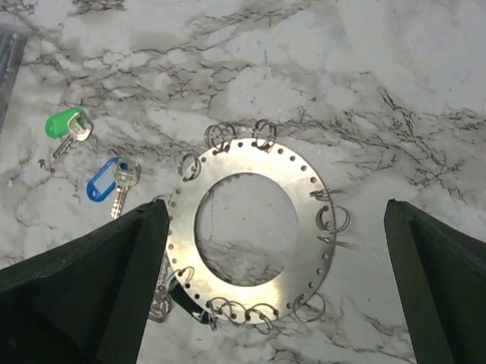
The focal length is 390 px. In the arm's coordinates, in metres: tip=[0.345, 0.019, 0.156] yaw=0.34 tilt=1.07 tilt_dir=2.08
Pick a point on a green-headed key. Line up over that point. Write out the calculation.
Green-headed key: at (64, 126)
Spot straight below the gripper: (344, 219)
Error right in the picture ~ -0.267 m
Error up in the picture ~ 0.094 m
Picture right, in the arm's axes = (cos(yaw), sin(yaw)) = (cos(0.34), sin(0.34)) = (0.943, 0.333)
Picture up, in the arm's axes = (-sin(yaw), cos(yaw)) = (-0.333, 0.943)
Move = error right * picture right + error up * picture up = -0.267 * (0.943, 0.333) + 0.094 * (-0.333, 0.943) = (-0.283, 0.000) m
New position = tip + move = (0.345, 0.019) + (-0.283, 0.000) = (0.062, 0.019) m
Length of the move = sqrt((-0.283)**2 + 0.000**2) = 0.283 m
Lined up already (within 0.02 m)? 0.283 >= 0.02, so no
